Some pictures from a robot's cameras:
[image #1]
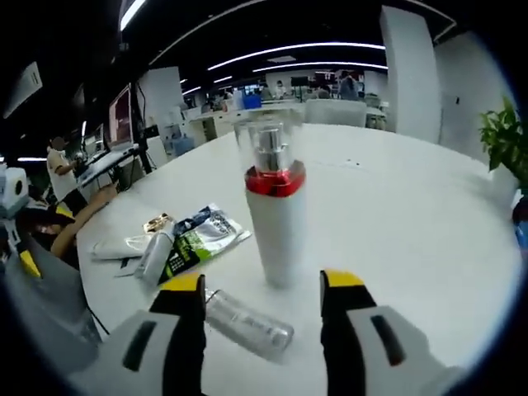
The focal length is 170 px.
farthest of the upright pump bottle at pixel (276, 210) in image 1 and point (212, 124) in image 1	point (212, 124) in image 1
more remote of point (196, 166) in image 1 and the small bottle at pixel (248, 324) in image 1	point (196, 166) in image 1
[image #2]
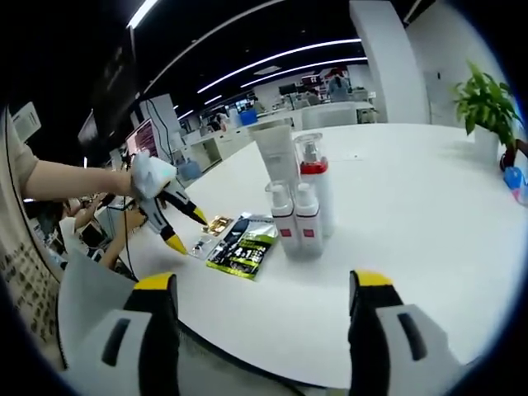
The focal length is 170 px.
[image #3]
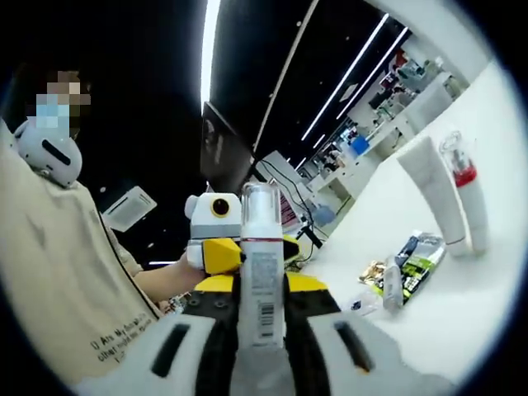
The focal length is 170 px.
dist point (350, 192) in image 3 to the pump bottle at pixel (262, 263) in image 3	329.5 cm
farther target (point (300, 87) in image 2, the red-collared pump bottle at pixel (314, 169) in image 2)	point (300, 87) in image 2
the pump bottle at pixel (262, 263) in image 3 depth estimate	10.4 cm
